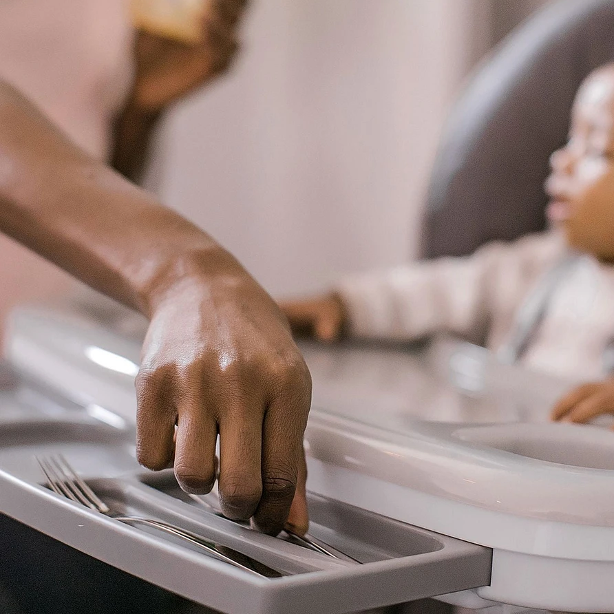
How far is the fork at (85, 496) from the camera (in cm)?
86.0
